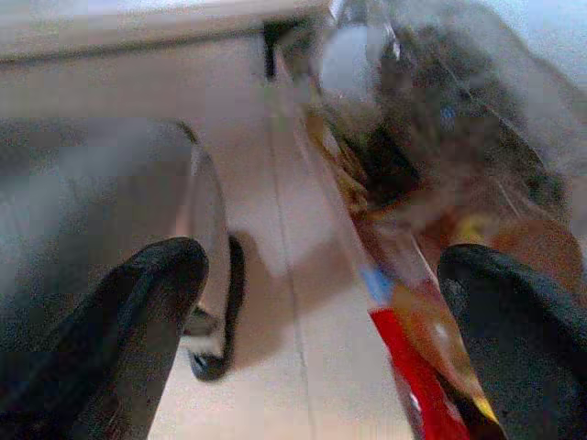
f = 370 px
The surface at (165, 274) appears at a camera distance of 7.7 centimeters.
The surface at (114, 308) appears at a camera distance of 6.6 centimeters.
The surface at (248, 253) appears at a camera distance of 55.1 centimeters.
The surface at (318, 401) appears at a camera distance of 51.1 centimeters.
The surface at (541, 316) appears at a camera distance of 6.5 centimeters.
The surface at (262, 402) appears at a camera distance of 51.2 centimeters.
